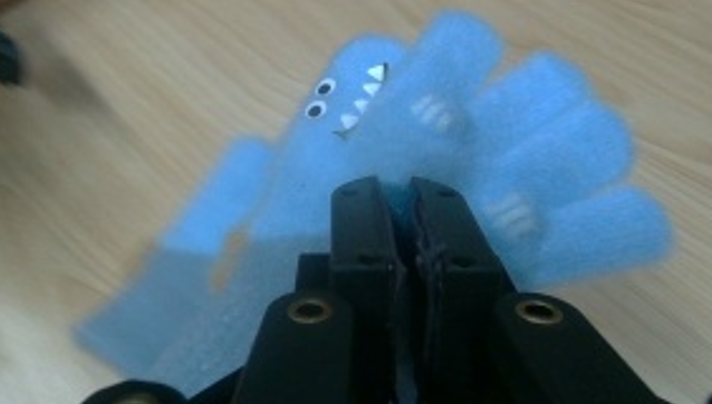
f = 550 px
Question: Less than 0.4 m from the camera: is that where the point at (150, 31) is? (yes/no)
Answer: yes

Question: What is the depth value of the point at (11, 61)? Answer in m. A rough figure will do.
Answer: 0.20 m

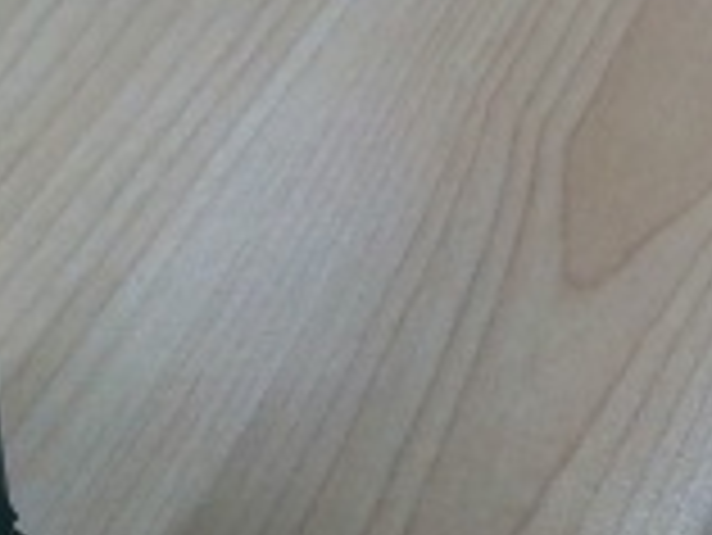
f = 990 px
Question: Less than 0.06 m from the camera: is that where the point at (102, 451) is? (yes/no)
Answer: no

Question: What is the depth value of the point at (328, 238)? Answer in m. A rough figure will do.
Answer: 0.14 m

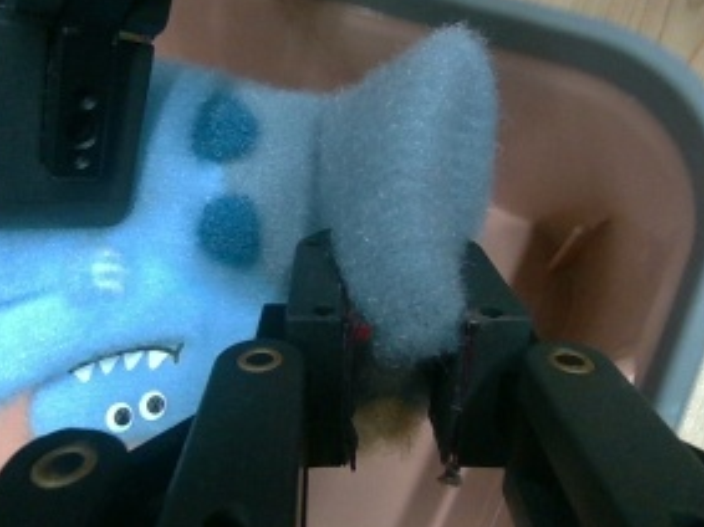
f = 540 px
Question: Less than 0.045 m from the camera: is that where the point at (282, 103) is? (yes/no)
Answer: no

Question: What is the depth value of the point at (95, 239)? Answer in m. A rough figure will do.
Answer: 0.10 m

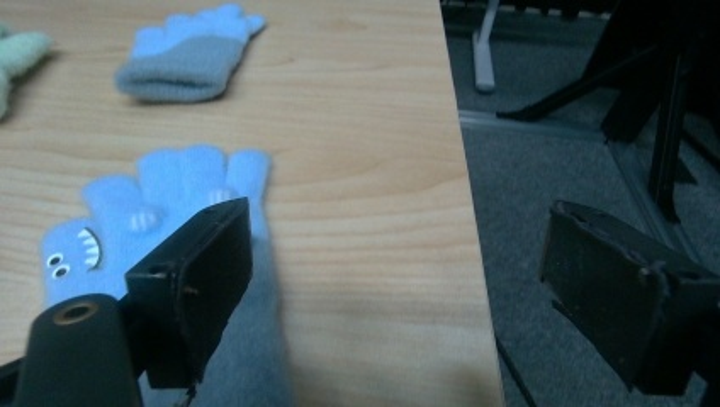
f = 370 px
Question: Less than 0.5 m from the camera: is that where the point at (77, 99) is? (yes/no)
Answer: yes

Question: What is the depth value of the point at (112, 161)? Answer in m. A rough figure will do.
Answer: 0.18 m

